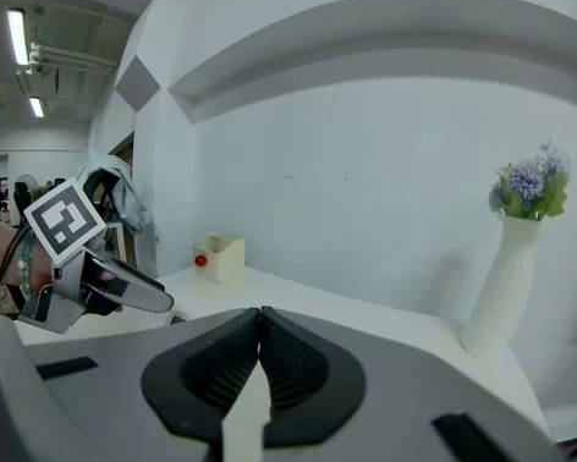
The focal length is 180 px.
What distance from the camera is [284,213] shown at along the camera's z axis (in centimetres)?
61.1

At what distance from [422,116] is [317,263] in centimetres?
50.9

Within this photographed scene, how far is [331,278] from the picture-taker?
0.569 meters

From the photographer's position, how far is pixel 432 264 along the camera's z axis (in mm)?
428

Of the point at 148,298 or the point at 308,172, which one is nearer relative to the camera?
the point at 148,298

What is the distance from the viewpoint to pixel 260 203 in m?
0.649

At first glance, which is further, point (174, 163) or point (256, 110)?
point (174, 163)

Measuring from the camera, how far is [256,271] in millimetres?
540

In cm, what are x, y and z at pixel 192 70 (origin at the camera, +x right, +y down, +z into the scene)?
(-35.8, -62.7, 50.8)

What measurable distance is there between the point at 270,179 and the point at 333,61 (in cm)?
43.4

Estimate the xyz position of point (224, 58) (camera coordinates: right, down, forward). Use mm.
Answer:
(-210, -612, 470)

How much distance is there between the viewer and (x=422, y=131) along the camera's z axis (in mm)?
385

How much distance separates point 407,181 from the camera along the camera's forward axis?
427 mm

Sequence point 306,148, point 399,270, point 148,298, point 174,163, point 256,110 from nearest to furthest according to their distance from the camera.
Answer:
point 148,298 < point 399,270 < point 306,148 < point 256,110 < point 174,163

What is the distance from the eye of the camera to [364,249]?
0.508 m

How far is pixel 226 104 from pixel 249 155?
0.915 ft

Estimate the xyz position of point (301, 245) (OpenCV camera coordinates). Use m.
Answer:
(0.042, 0.046, 0.601)

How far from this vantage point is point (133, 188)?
50.3 cm

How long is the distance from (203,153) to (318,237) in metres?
0.646

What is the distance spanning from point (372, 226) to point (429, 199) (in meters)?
0.163

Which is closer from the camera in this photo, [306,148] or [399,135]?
[399,135]

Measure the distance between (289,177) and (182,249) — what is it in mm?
692

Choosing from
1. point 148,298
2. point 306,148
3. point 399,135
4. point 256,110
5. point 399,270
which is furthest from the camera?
point 256,110
